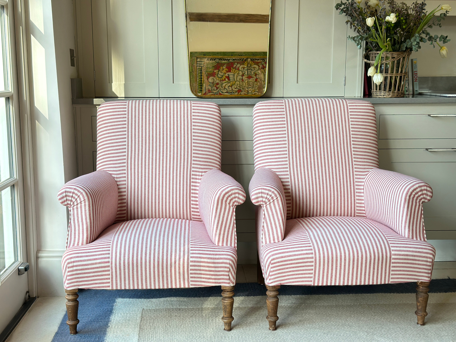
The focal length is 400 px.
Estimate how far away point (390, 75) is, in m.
2.174
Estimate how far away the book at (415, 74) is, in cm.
253.9
